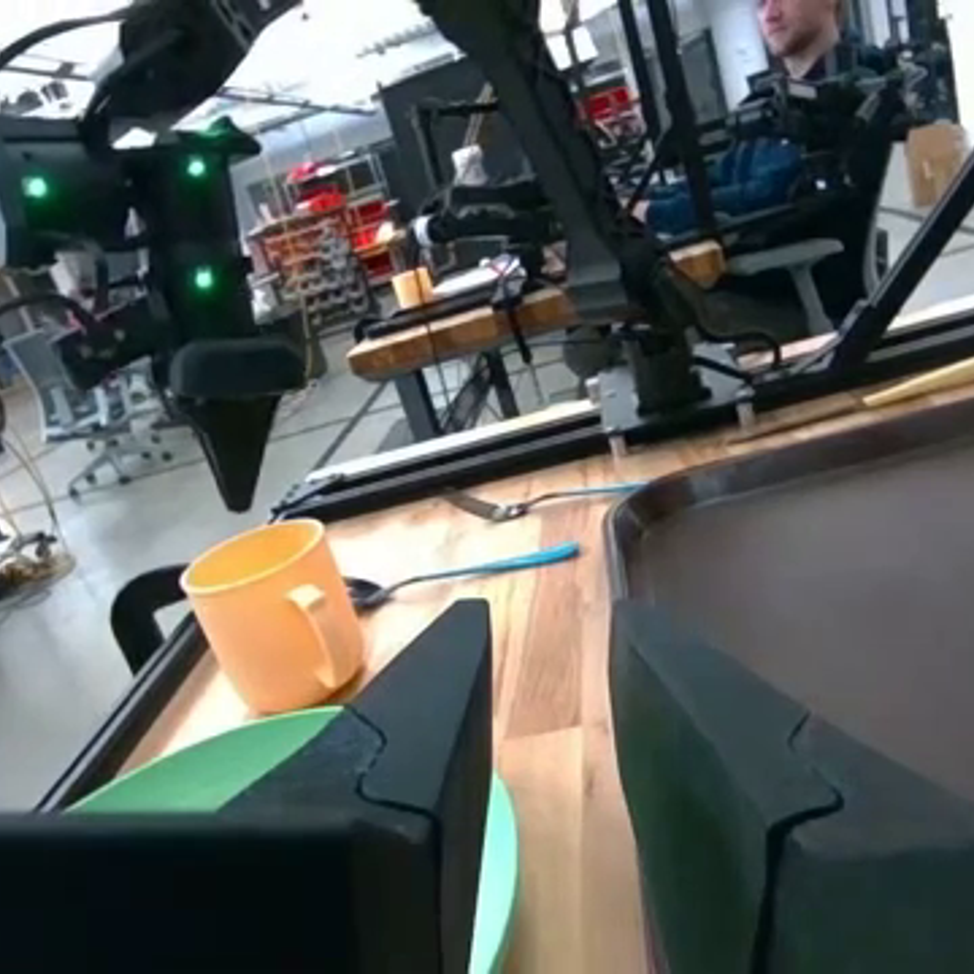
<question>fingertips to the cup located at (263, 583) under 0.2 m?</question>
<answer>no</answer>
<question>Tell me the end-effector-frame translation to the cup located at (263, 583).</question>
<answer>left 0.130 m, down 0.152 m, forward 0.335 m</answer>
